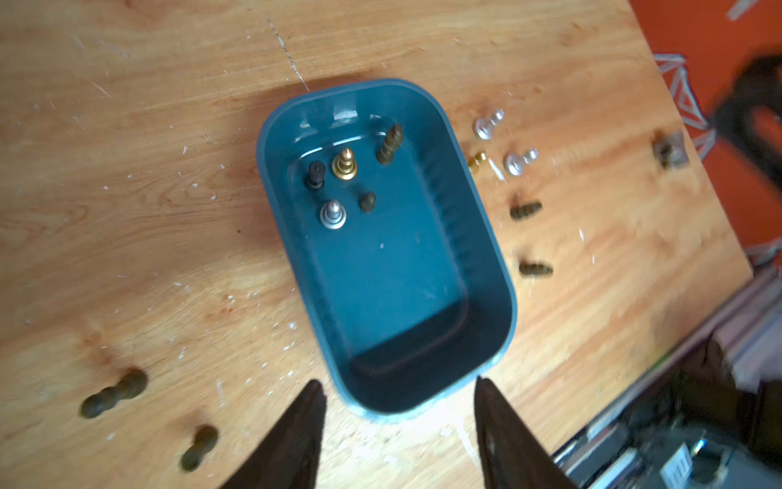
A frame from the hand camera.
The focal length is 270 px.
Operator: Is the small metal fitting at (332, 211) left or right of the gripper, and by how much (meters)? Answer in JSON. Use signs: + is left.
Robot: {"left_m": 0.058}
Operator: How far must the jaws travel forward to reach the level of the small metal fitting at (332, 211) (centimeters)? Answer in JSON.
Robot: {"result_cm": 17.5}
